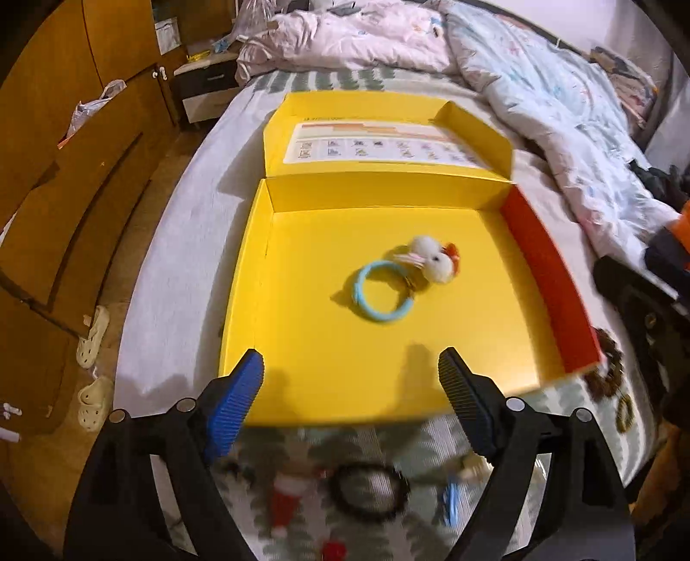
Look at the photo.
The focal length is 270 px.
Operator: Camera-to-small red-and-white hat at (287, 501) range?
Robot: 0.150 m
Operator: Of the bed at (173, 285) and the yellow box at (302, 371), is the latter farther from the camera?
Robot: no
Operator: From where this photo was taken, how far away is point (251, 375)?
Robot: 0.100 m
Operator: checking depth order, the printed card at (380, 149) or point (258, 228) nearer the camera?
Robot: point (258, 228)
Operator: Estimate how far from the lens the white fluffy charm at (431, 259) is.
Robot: 0.230 m
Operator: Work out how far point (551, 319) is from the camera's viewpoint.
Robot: 0.233 m
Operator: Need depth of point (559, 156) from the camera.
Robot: 0.347 m
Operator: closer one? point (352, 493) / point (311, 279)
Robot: point (352, 493)
